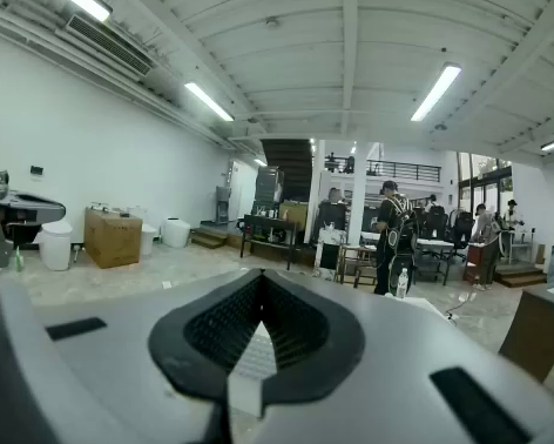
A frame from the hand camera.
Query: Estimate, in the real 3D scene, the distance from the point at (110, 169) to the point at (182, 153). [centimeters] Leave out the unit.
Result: 157
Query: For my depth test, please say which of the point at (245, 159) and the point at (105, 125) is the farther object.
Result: point at (245, 159)
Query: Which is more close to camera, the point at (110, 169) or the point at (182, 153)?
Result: point at (110, 169)
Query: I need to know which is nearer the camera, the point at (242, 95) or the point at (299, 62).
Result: point at (299, 62)
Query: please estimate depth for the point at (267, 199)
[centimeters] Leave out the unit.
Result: 385
